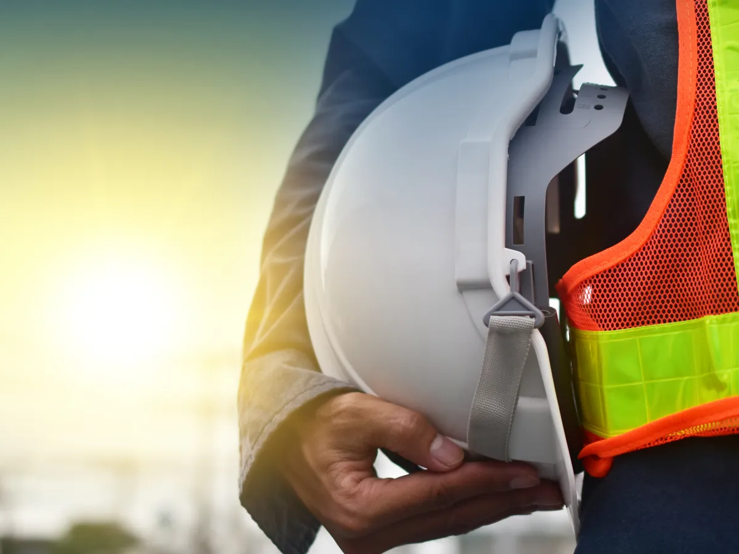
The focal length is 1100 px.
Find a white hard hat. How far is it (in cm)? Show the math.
Pixel: (458, 252)
Endpoints: (446, 434), (474, 55)
Span in the image = √((474 - 446)² + (434 - 55)²) = 380 px
Actual span ≈ 21.3 cm
Depth = focal length · actual span / span in the image = 1100 · 21.3 / 380 = 61.7 cm
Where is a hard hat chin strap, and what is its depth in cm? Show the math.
Pixel: (502, 372)
Endpoints: (486, 455), (515, 261)
Span in the image = √((515 - 486)² + (455 - 261)²) = 196 px
Actual span ≈ 10.2 cm
Depth = focal length · actual span / span in the image = 1100 · 10.2 / 196 = 57.2 cm
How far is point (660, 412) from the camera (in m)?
0.53
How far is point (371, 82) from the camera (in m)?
0.81
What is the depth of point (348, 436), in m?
0.67
